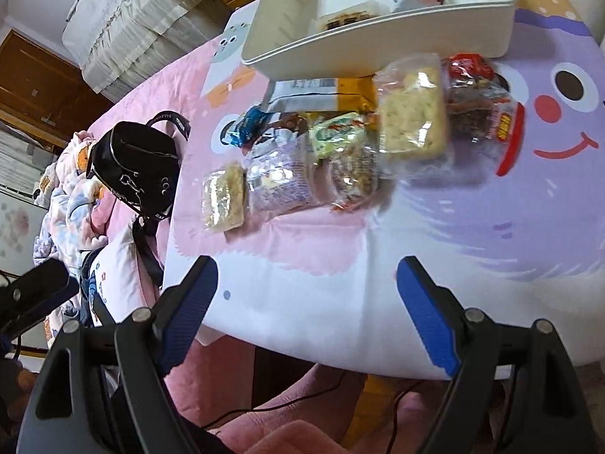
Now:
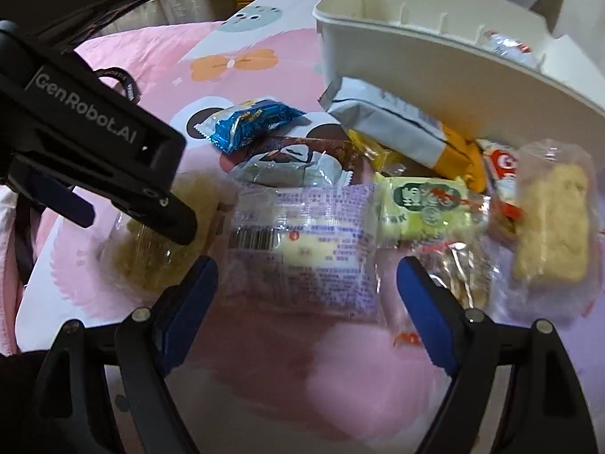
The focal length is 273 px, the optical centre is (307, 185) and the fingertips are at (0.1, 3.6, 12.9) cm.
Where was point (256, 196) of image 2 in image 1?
[252, 165]
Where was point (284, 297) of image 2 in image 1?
[276, 204]
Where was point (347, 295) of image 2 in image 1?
[297, 193]
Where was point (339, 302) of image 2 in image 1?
[296, 198]
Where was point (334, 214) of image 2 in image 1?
[281, 159]
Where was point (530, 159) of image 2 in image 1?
[380, 83]
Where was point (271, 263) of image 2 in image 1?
[263, 190]
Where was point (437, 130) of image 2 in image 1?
[332, 87]
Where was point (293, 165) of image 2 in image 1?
[269, 141]
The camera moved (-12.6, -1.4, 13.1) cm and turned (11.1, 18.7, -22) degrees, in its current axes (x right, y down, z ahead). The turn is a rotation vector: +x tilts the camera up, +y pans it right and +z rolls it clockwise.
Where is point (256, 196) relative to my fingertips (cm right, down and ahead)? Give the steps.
Same point in image 1: (252, 165)
Lens distortion: small
Corrected for the turn = (252, 165) rotated by (-11.1, -18.7, 22) degrees = (154, 178)
Parallax in x = 154 - 256 = -102 px
Pixels from centre = 154 - 307 = -153 px
Depth = (focal length * move right - pixels from centre * move ahead) / parallax = (273 * (-12.6) - (-153) * 13.1) / (-102) = (-3439.8 - (-2004.3)) / (-102) = -1435.5 / (-102) = 14.1 cm
Right of the camera = (x - centre x) * depth / focal length = (256 - 307) * 14.1 / 273 = -2.6 cm
Down from the camera = (y - centre y) * depth / focal length = (196 - 185) * 14.1 / 273 = 0.6 cm
From the fingertips = (right, down, depth) - fingertips = (-2.6, 0.6, 14.1) - (0.1, 3.6, 12.9) = (-2.7, -3.0, 1.2) cm
Between the fingers? no
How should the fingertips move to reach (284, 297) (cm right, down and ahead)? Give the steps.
Same point in image 1: (276, 204)
Lens distortion: small
Corrected for the turn = (276, 204) rotated by (-11.1, -18.7, 22) degrees = (161, 229)
Parallax in x = 161 - 284 = -123 px
Pixels from centre = 161 - 307 = -146 px
Depth = (focal length * move right - pixels from centre * move ahead) / parallax = (273 * (-12.6) - (-146) * 13.1) / (-123) = (-3439.8 - (-1912.6)) / (-123) = -1527.2 / (-123) = 12.4 cm
Right of the camera ≈ -1.1 cm
Down from the camera ≈ 5.4 cm
From the fingertips = (right, down, depth) - fingertips = (-1.1, 5.4, 12.4) - (0.1, 3.6, 12.9) = (-1.2, 1.8, -0.5) cm
Between the fingers? maybe
